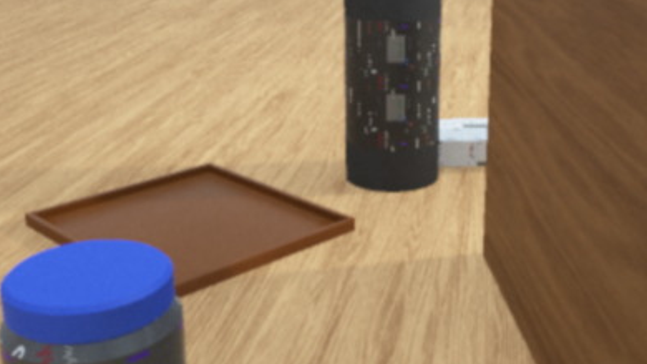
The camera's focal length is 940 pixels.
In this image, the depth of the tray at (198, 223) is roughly 78.3 centimetres.
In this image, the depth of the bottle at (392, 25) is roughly 79.7 centimetres.
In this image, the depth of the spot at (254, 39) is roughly 151.1 centimetres.
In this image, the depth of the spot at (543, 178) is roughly 53.3 centimetres.
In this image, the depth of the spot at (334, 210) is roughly 78.3 centimetres.
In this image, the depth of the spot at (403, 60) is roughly 80.8 centimetres.
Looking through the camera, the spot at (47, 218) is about 80.1 centimetres away.
